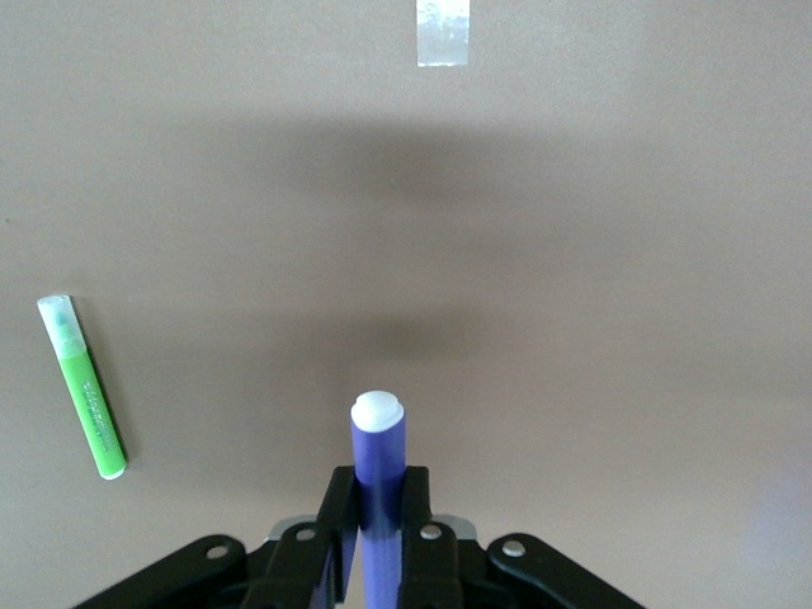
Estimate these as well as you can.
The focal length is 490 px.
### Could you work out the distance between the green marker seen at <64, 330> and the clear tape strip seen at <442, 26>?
0.268 m

